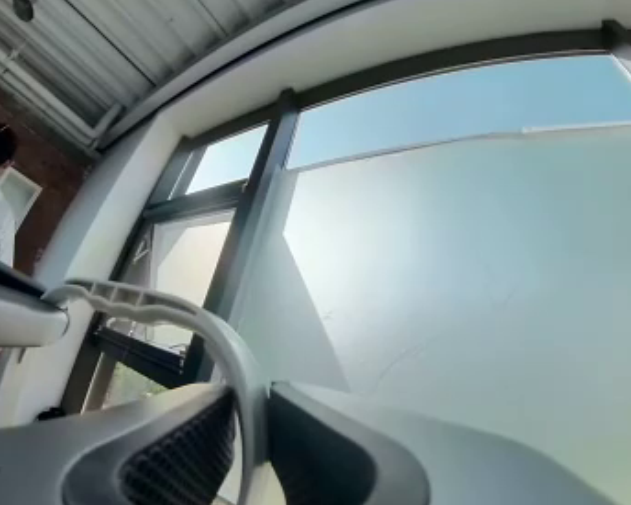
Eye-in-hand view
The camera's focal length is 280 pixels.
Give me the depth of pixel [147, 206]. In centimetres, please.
152.3 centimetres.
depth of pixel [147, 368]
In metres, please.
0.912 metres.
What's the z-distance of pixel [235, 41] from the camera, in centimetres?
124.2 centimetres.
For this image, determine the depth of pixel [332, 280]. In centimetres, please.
87.8 centimetres.
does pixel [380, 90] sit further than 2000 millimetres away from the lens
No.
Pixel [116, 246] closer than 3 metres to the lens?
Yes.
